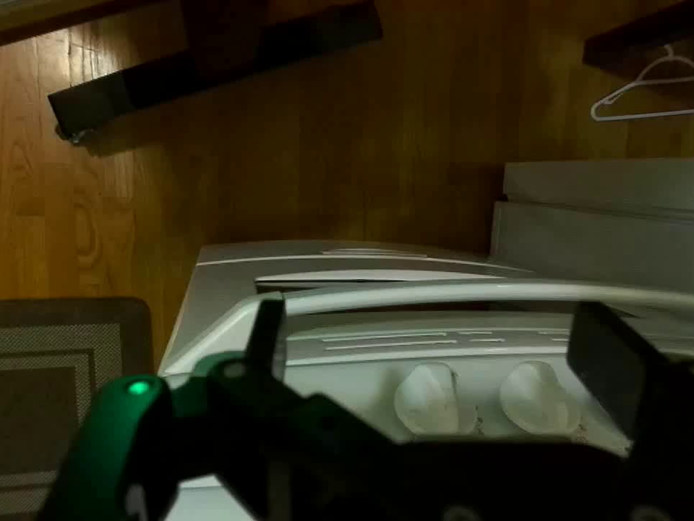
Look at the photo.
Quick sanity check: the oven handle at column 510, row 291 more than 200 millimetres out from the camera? yep
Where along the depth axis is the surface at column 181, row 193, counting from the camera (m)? roughly 1.073 metres
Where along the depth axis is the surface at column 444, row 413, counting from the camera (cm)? roughly 31.7 centimetres
